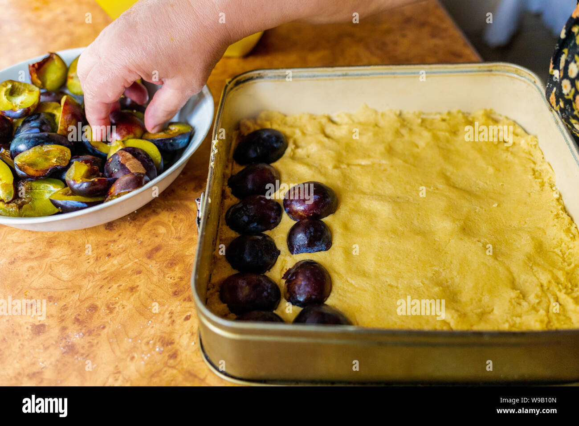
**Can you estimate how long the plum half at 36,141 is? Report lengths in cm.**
4.3cm

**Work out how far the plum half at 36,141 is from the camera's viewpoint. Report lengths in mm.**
472mm

